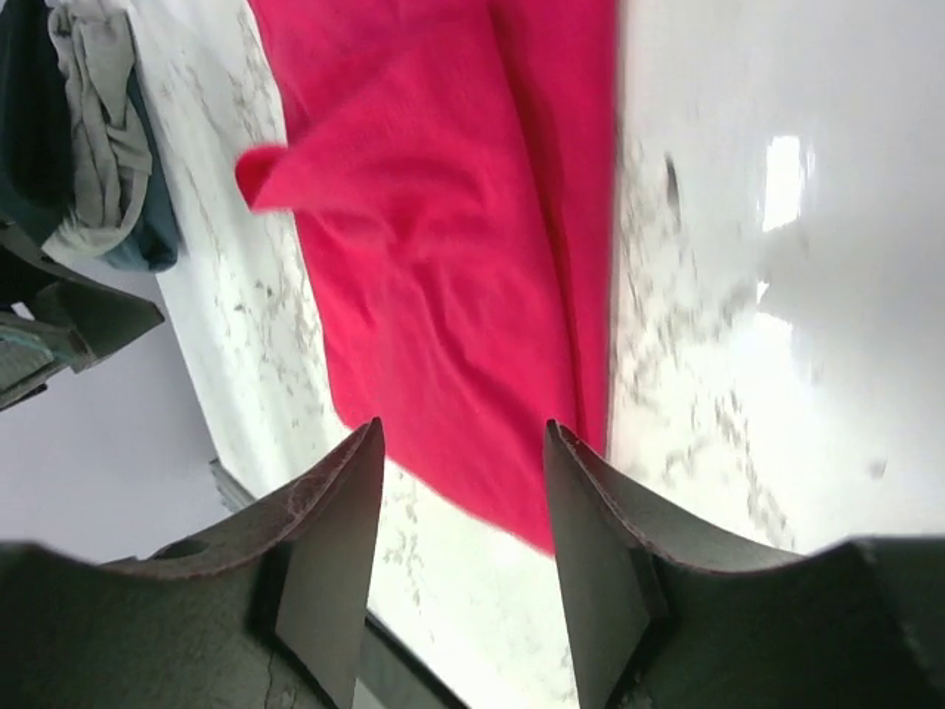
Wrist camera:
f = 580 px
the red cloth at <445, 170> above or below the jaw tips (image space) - Above.
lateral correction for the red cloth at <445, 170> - Left 0.006 m.
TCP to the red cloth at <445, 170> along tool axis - 0.104 m.
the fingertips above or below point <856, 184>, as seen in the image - Below.
